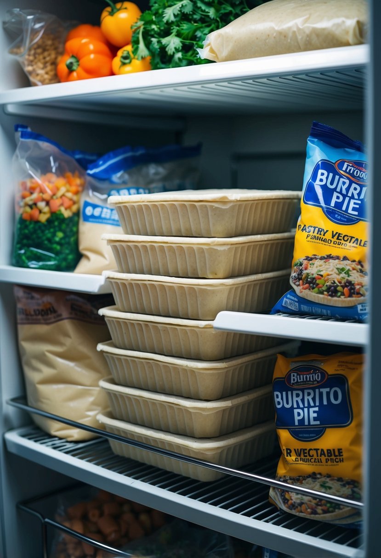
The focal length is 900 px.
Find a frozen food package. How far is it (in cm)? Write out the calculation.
Position in the image: (330, 231)
Edges: (326, 315), (337, 131)
Size in the image = √((337 - 326)² + (315 - 131)²) = 184 px
Actual size ≈ 21.7 cm
Depth = focal length × actual size / size in the image = 900 × 21.7 / 184 = 106.1 cm
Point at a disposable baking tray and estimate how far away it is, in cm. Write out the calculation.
Position in the image: (192, 371)
Edges: (110, 371), (292, 354)
Size in the image = √((292 - 110)² + (371 - 354)²) = 183 px
Actual size ≈ 24.4 cm
Depth = focal length × actual size / size in the image = 900 × 24.4 / 183 = 120.0 cm
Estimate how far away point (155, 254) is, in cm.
116.8
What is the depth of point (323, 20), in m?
1.01
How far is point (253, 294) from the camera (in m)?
1.17
